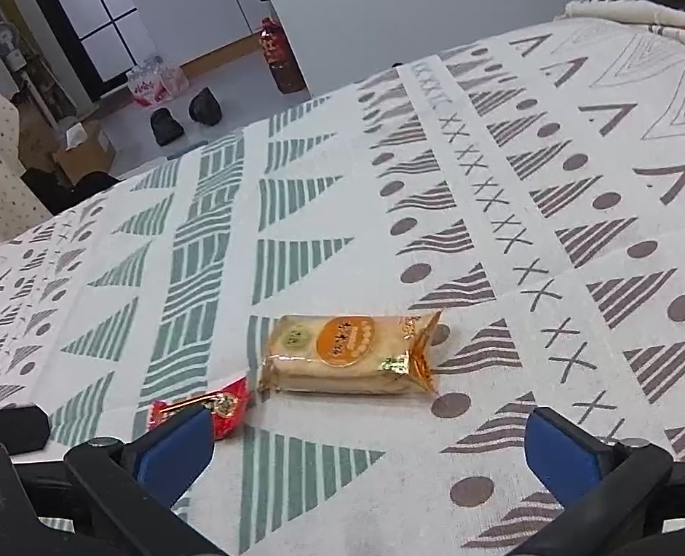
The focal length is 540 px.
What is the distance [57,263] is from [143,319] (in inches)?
8.53

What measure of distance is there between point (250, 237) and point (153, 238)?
127mm

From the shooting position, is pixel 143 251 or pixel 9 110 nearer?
pixel 143 251

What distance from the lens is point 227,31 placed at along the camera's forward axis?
97.74 inches

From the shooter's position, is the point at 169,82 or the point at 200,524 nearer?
the point at 200,524

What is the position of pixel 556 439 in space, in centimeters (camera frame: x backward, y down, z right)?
(-10.9, 3.6, 4.7)

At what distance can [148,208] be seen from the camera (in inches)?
21.08

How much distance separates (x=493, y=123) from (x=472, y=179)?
6.9 cm

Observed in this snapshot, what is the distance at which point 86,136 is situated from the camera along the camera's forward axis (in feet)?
6.434

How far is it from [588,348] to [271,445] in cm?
16.1

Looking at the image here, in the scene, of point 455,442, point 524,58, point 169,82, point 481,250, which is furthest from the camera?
point 169,82

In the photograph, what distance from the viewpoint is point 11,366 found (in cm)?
41.7

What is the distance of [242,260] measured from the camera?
39.4 cm

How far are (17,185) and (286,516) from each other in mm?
955

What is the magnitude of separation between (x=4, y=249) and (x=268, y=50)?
1.396m

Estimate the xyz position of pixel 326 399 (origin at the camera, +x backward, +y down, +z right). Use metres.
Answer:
(-0.270, 0.061, -0.008)

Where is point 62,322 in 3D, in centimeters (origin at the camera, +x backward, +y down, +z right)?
(-43.2, 3.8, -24.6)

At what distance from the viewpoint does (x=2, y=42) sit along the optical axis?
2473mm

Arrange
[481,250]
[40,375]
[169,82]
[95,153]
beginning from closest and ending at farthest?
[481,250], [40,375], [95,153], [169,82]

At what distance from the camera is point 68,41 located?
2826mm

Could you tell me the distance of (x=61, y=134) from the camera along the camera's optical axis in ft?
6.920

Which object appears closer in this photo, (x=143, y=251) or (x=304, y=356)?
(x=304, y=356)

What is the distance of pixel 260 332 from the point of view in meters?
0.325
